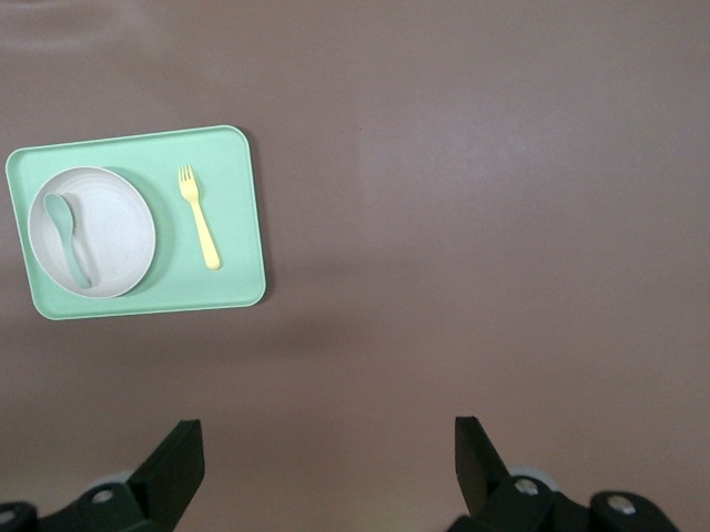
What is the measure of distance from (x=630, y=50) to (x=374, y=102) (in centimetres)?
34.1

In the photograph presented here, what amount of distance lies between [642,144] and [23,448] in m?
1.081

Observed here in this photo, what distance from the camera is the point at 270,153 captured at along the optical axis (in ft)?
2.026

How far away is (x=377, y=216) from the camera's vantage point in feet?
2.031

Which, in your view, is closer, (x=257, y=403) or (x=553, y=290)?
(x=553, y=290)

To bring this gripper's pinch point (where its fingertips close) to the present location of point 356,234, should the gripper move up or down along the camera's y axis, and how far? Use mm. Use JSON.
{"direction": "up", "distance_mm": 108}

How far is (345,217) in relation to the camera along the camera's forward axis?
0.623 m

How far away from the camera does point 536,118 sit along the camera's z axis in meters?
0.579

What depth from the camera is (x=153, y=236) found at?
0.643 metres

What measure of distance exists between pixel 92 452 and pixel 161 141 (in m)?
0.534

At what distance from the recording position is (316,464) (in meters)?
0.690

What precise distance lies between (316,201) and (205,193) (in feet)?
0.545

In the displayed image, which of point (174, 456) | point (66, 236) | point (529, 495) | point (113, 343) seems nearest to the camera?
point (529, 495)

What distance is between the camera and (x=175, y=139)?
0.623 m

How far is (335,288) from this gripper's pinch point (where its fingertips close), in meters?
0.479

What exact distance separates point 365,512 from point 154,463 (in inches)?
26.66

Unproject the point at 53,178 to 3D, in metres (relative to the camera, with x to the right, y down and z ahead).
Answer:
(-0.446, -0.130, 0.623)

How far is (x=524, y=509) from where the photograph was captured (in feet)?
0.313

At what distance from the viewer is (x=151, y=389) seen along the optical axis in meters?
0.693

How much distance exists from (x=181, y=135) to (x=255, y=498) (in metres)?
0.590

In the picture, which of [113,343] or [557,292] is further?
[113,343]

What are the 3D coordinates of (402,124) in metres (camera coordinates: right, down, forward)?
(0.062, -0.199, 0.596)

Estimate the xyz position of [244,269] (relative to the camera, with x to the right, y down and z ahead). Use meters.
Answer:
(-0.170, 0.003, 0.646)

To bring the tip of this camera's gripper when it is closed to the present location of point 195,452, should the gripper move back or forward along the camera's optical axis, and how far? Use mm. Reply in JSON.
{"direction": "back", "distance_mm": 20}

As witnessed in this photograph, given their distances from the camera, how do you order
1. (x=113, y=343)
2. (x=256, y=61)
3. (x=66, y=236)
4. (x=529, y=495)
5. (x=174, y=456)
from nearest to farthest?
(x=529, y=495) → (x=174, y=456) → (x=256, y=61) → (x=66, y=236) → (x=113, y=343)

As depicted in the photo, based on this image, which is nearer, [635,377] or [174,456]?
[174,456]

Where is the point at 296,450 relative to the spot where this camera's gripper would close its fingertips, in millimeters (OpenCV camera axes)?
(-87, 235, 525)
